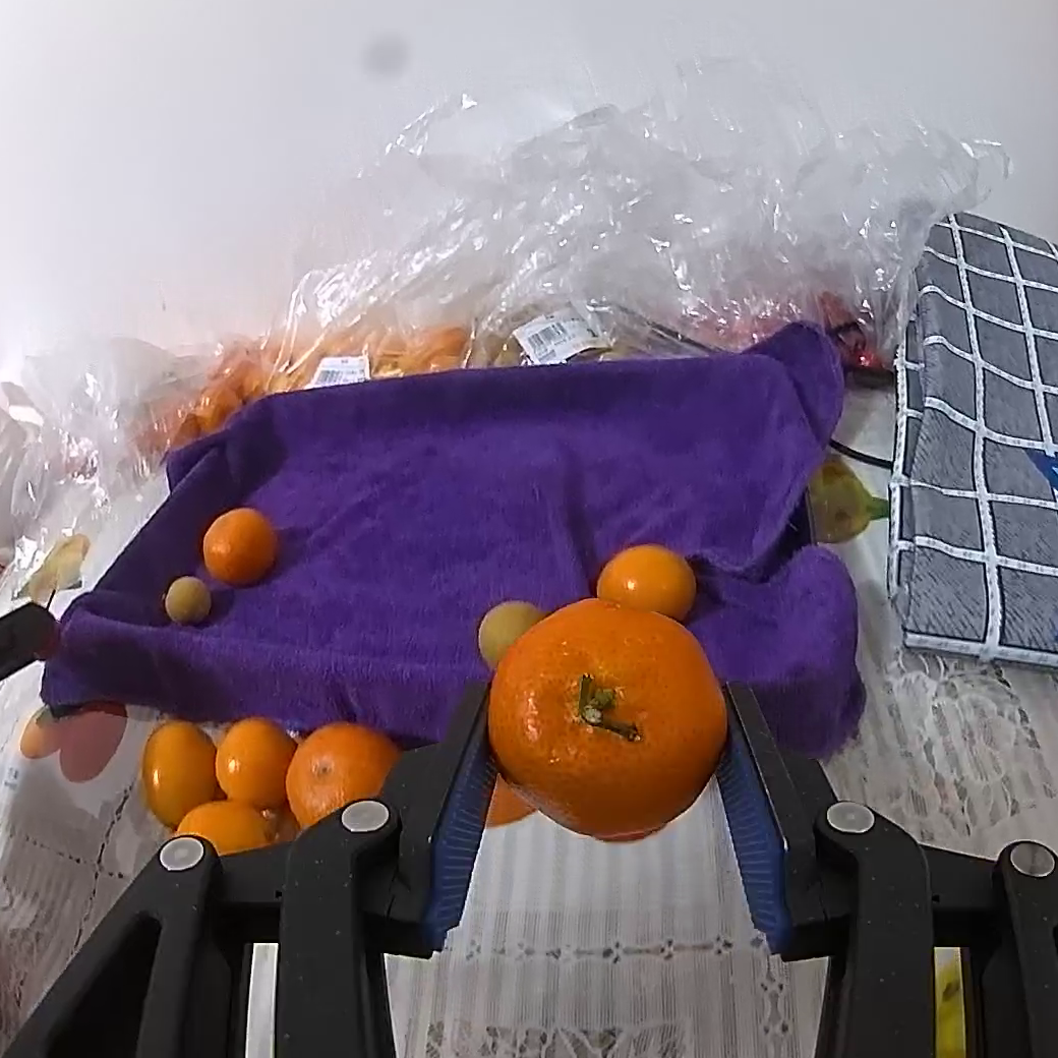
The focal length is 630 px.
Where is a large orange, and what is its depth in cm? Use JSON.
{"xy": [603, 698], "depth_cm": 9.6}
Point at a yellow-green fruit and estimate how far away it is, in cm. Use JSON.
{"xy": [185, 597], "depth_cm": 24.8}
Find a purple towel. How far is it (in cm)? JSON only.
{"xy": [428, 501], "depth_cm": 30.7}
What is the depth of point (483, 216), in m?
0.396
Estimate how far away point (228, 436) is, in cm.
33.1
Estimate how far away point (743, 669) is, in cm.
19.1
